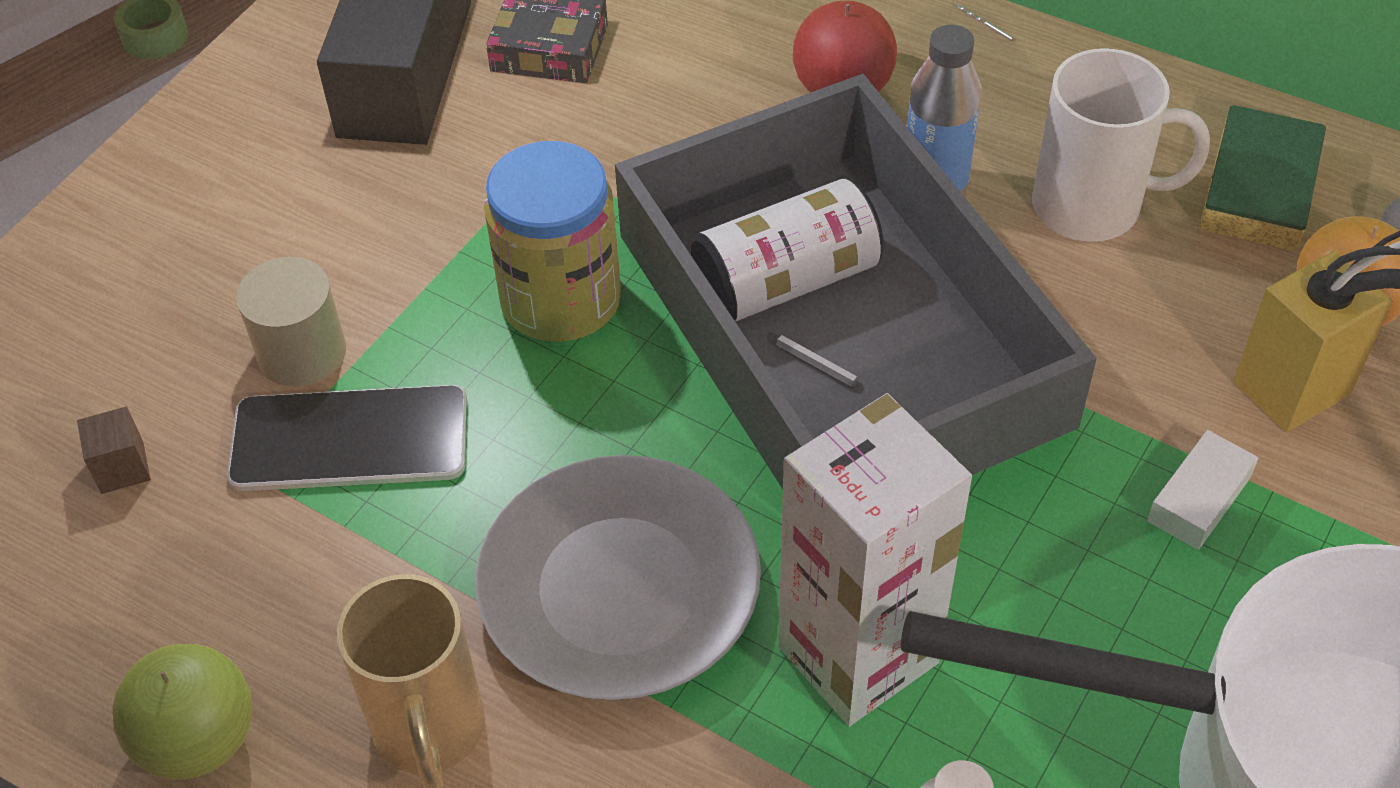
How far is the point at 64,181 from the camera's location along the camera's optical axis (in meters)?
1.346

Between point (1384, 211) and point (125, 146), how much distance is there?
3.094 ft

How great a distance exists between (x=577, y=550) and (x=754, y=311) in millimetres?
215

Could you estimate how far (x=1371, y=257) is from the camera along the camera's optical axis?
1.065 metres

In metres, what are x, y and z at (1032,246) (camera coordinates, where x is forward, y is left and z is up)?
(1.284, -0.242, 0.107)

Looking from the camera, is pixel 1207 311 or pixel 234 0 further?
pixel 234 0

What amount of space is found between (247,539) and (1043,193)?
609 millimetres

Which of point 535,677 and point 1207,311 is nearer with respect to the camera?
point 535,677

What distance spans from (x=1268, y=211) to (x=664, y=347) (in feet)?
1.452

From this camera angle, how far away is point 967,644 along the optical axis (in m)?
0.929

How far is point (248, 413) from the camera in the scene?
119.5cm

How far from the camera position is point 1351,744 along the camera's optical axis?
103.5cm

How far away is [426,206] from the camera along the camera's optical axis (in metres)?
1.322

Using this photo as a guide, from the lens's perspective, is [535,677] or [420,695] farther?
[535,677]

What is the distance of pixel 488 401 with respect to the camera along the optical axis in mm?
1208

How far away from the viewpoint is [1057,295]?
1256 mm

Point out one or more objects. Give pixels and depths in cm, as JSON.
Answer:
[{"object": "cylinder", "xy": [291, 321], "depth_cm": 117.1}, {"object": "box", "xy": [866, 552], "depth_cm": 89.9}]

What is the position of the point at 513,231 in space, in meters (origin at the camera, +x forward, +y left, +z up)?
(1.156, 0.122, 0.106)
